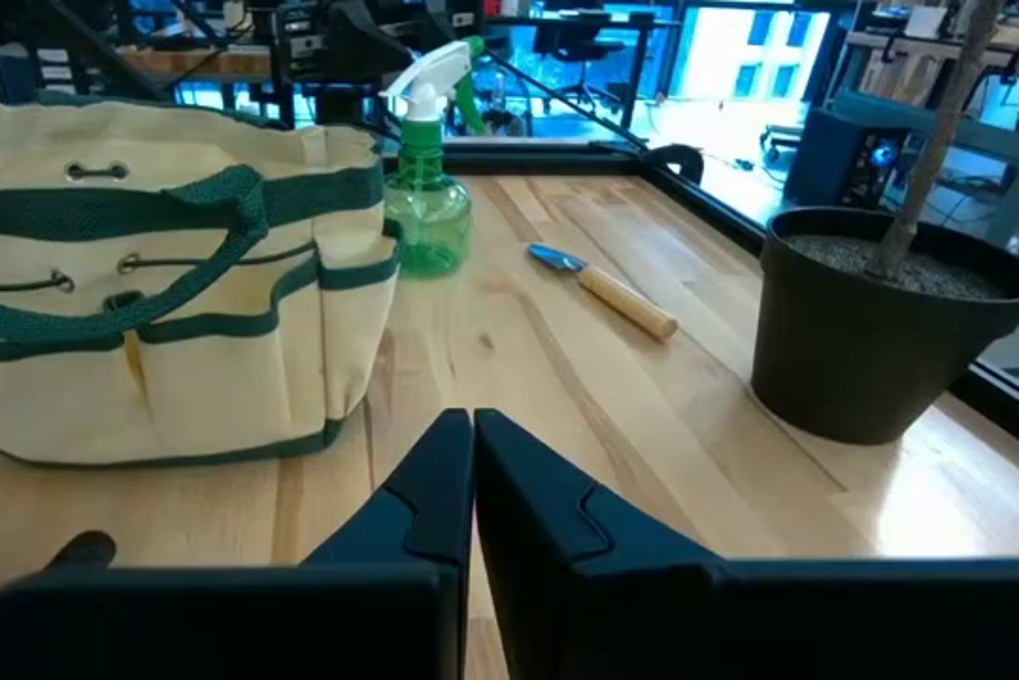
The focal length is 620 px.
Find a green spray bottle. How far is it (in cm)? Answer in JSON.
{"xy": [429, 204], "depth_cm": 47.1}
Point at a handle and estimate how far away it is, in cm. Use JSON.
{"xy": [642, 312], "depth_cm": 42.6}
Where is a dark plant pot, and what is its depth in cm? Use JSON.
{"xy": [865, 348], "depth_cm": 29.4}
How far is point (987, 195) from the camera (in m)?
2.715
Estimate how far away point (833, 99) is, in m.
3.160
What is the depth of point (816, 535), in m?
0.274
